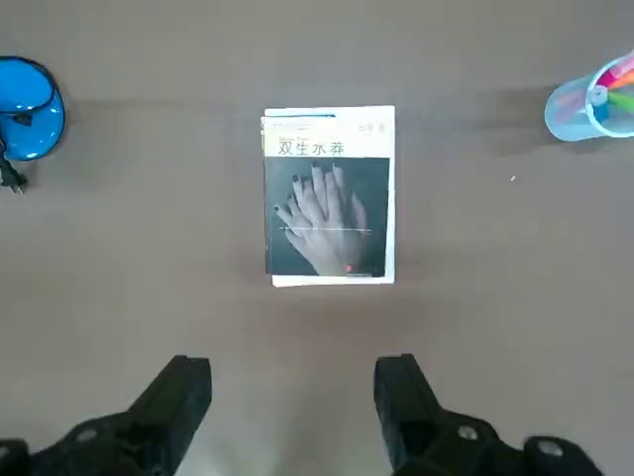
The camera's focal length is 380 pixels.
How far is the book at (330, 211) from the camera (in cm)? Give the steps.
Real size ≈ 23.5 cm
Endpoints: (328, 108), (332, 284)
Size in pixels = sqrt((332 - 328)^2 + (284 - 108)^2) = 176 px
Distance = focal length * real size / size in pixels = 380 * 23.5 / 176 = 50.7 cm
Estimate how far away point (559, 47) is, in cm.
52.1
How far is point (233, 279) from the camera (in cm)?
58.7
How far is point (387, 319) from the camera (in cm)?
59.2
